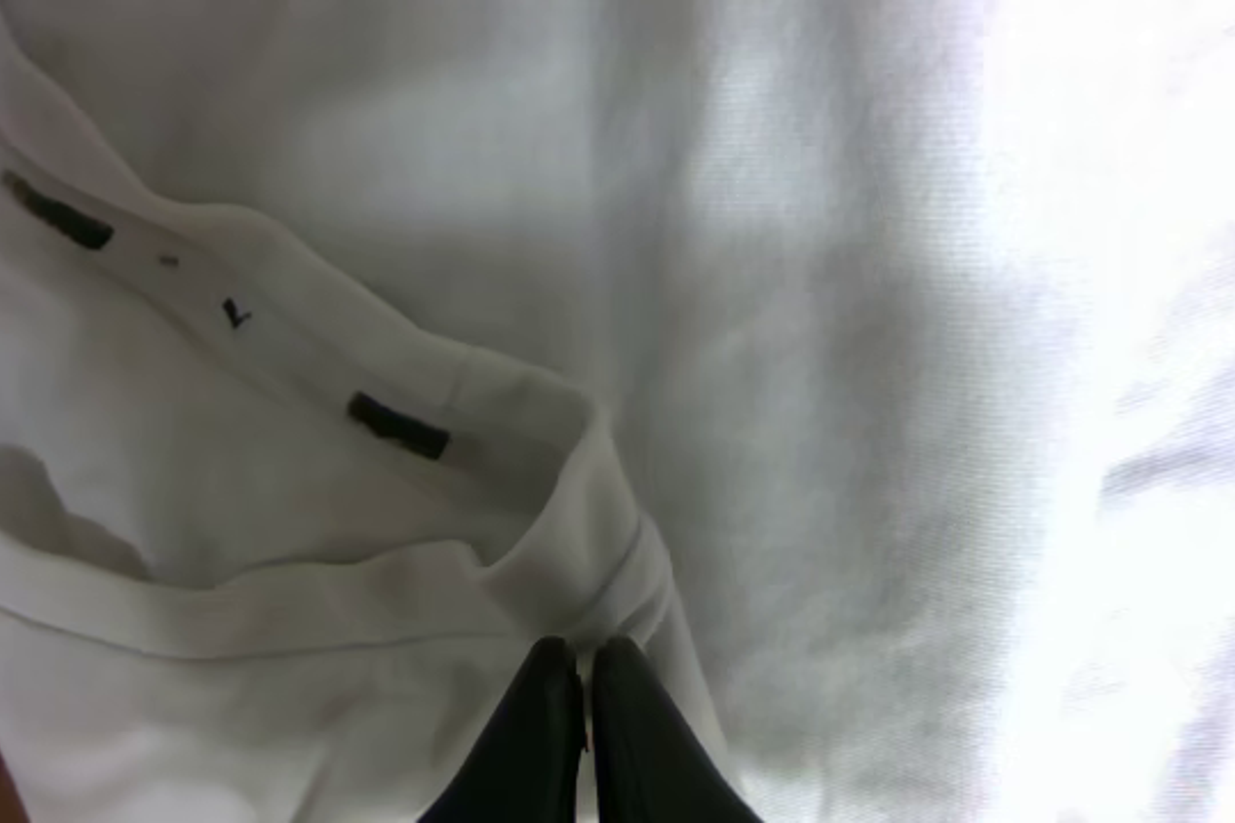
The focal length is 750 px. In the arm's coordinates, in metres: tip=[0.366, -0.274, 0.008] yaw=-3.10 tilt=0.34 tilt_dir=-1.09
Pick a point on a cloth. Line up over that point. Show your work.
Cloth: at (893, 238)
Going straight down, the gripper lands at: (589, 640)
Gap right in the image ~ 0.037 m
Gap up in the image ~ 0.055 m
Image right, in the arm's axes = (cos(yaw), sin(yaw)) = (cos(-3.10), sin(-3.10)) = (-0.999, -0.042)
Image up, in the arm's axes = (-sin(yaw), cos(yaw)) = (0.042, -0.999)
Move = gap right * image right + gap up * image up = 0.037 * (-0.999, -0.042) + 0.055 * (0.042, -0.999) = (-0.035, -0.056) m
New position = tip + move = (0.366, -0.274) + (-0.035, -0.056) = (0.331, -0.330) m
Distance to move = sqrt((-0.035)**2 + (-0.056)**2) = 0.066 m
Lined up already (within 0.02 m)? 0.066 >= 0.02, so no
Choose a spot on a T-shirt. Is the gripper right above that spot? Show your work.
T-shirt: at (252, 510)
Going straight down, the gripper lands at: (589, 640)
Gap right in the image ~ -0.051 m
Gap up in the image ~ 0.015 m
Image right, in the arm's axes = (cos(yaw), sin(yaw)) = (cos(-3.10), sin(-3.10)) = (-0.999, -0.042)
Image up, in the arm's axes = (-sin(yaw), cos(yaw)) = (0.042, -0.999)
Move = gap right * image right + gap up * image up = -0.051 * (-0.999, -0.042) + 0.015 * (0.042, -0.999) = (0.052, -0.013) m
New position = tip + move = (0.366, -0.274) + (0.052, -0.013) = (0.418, -0.287) m
Distance to move = sqrt(0.052**2 + (-0.013)**2) = 0.054 m
Lined up (within 0.02 m)? 0.054 >= 0.02, so no
